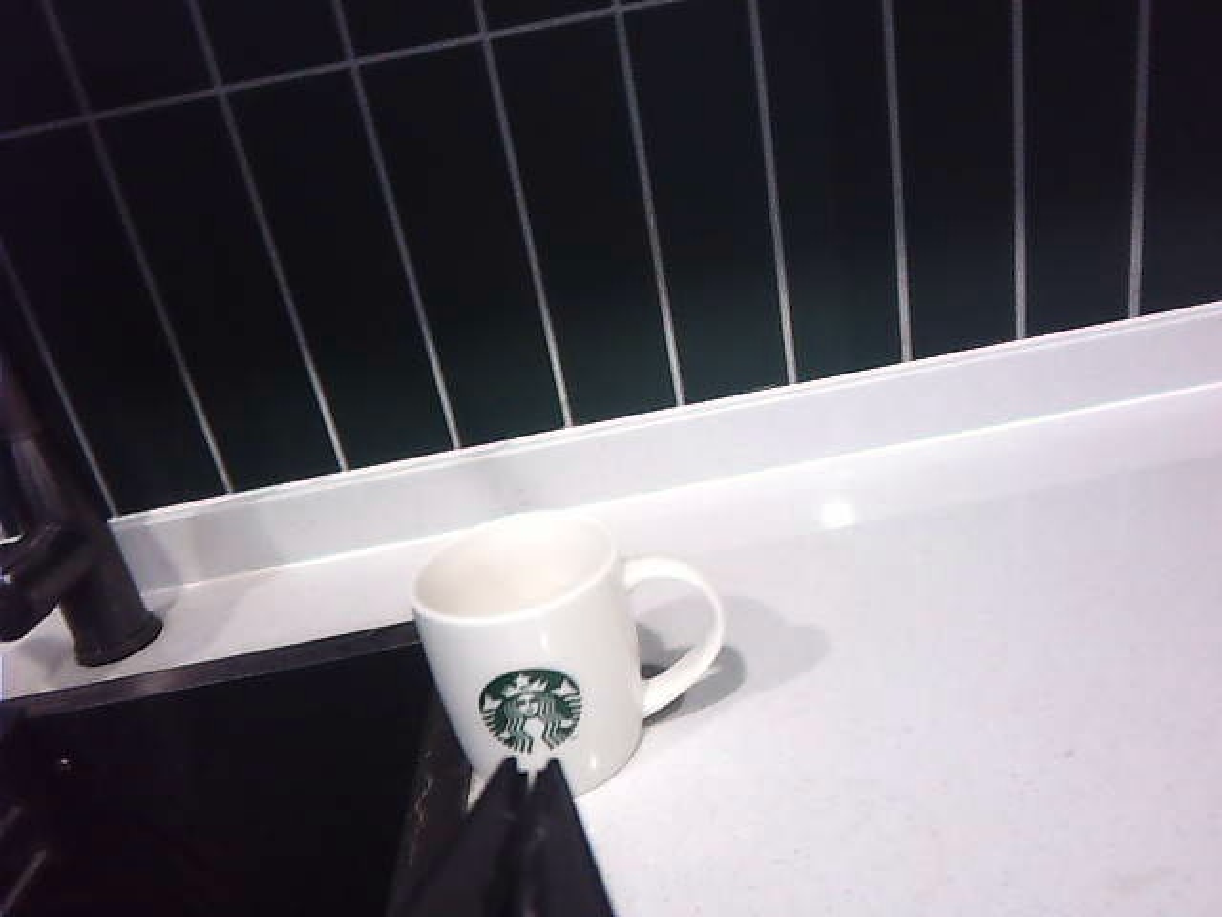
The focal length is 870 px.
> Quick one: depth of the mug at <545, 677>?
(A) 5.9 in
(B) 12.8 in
B
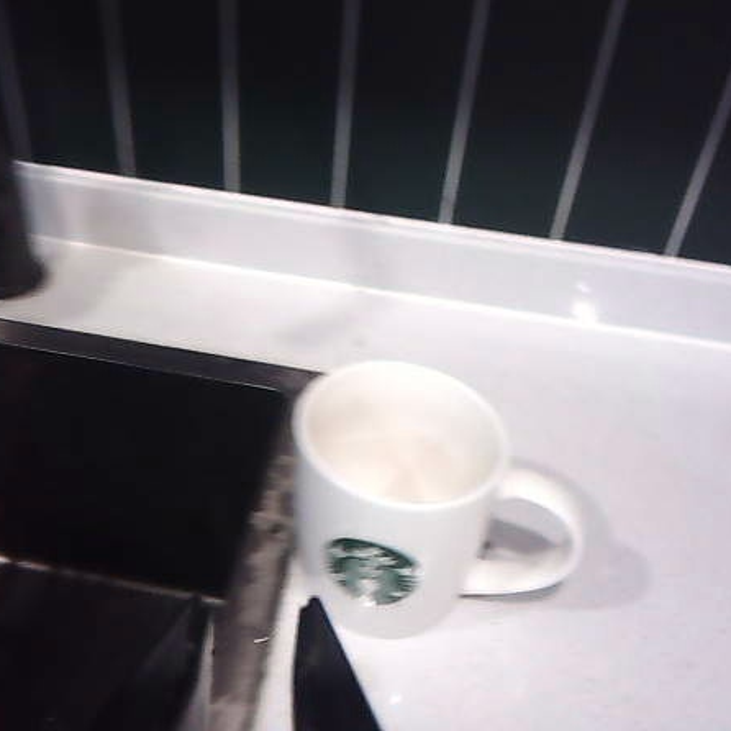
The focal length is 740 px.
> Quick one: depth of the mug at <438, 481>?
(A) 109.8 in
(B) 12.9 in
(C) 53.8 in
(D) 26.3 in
B
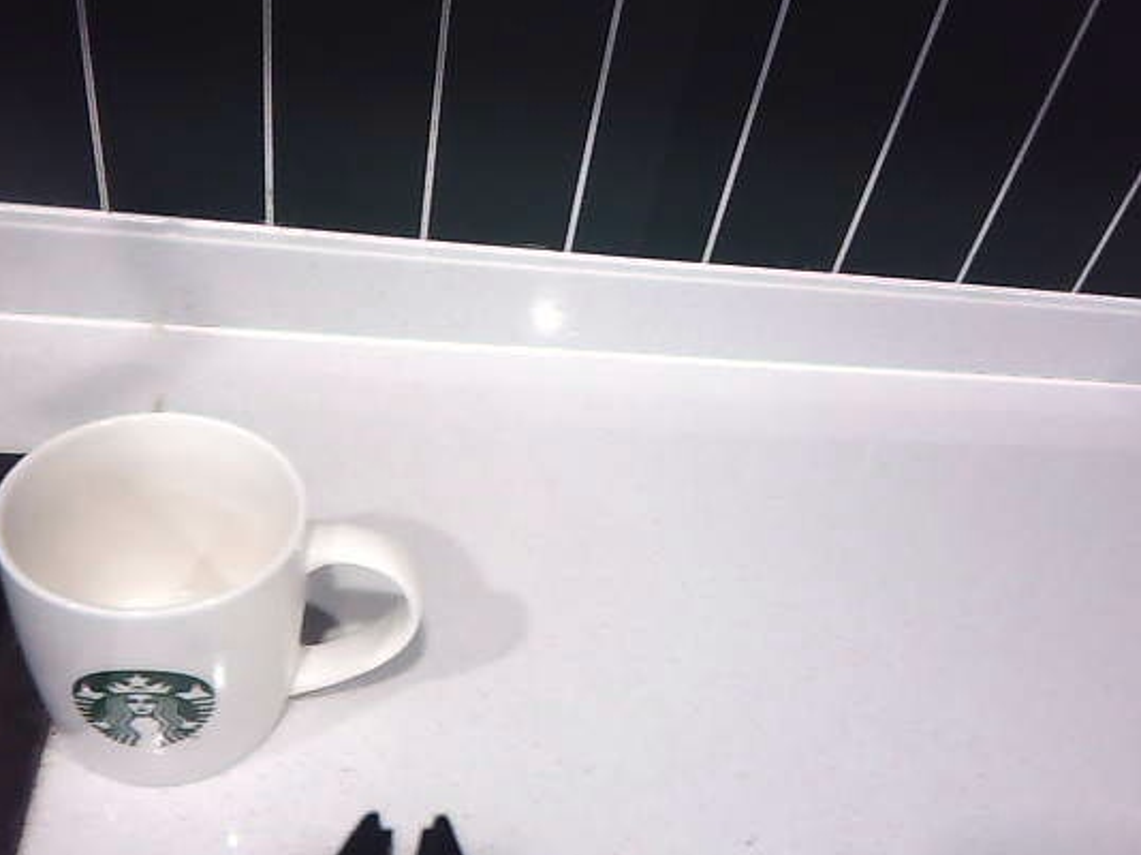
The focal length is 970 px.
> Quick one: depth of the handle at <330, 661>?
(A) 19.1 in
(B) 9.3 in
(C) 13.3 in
C
